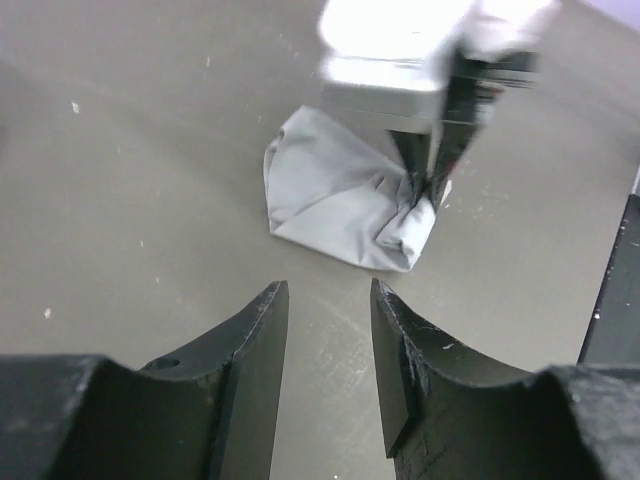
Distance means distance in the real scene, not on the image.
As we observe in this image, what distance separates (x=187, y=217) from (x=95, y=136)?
9.7 centimetres

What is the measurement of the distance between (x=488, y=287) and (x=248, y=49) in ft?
0.966

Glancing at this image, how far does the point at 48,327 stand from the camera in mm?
216

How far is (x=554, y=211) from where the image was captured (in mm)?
335

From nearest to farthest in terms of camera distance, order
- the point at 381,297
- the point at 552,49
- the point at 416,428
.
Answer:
the point at 416,428 < the point at 381,297 < the point at 552,49

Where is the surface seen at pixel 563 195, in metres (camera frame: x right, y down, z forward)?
(0.213, -0.040, 0.346)

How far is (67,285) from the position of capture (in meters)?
0.229

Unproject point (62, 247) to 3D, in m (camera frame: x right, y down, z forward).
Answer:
(-0.163, 0.004, 0.239)

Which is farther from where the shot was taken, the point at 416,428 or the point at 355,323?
the point at 355,323

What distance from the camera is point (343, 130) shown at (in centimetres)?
33.2

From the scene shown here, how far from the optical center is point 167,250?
25.1 cm

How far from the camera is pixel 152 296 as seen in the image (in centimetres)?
23.6

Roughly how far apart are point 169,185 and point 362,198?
141 mm

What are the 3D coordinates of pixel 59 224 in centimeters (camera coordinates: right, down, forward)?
(-16.9, -1.0, 24.6)

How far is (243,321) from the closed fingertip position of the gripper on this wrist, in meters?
0.052

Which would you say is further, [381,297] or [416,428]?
[381,297]

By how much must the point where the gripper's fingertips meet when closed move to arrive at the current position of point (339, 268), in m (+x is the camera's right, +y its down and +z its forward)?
(0.009, 0.000, 0.120)

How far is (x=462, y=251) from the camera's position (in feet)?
0.969

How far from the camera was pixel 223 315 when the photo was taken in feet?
0.782

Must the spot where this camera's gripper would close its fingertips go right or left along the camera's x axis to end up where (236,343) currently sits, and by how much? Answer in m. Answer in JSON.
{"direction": "left", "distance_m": 0.021}

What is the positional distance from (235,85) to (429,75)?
24.8 cm

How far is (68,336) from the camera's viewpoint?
21.6cm

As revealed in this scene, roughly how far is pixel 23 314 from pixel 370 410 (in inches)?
8.07

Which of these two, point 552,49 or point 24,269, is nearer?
point 24,269

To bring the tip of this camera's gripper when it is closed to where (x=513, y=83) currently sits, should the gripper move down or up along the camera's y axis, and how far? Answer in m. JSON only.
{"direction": "up", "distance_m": 0.089}

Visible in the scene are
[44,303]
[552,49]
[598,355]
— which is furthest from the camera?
[552,49]

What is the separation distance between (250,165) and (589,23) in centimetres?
51.8
